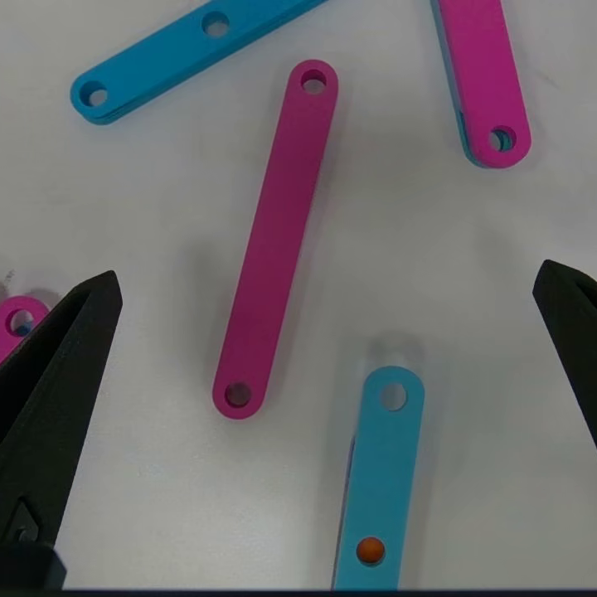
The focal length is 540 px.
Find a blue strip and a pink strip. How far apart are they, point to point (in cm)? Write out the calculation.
Blue strip: pixel (387, 428), depth ≈ 17.5 cm
Pink strip: pixel (288, 189), depth ≈ 18.8 cm
Difference in the image plane ≈ 8.6 cm
Depth difference = 18.8 - 17.5 = 1.3 cm
Distance = √(difference in the image plane² + depth difference²) = √(8.6² + 1.3²) = 8.7 cm
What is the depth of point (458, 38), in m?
0.185
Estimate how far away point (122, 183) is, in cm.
19.7
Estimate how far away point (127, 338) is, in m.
0.192
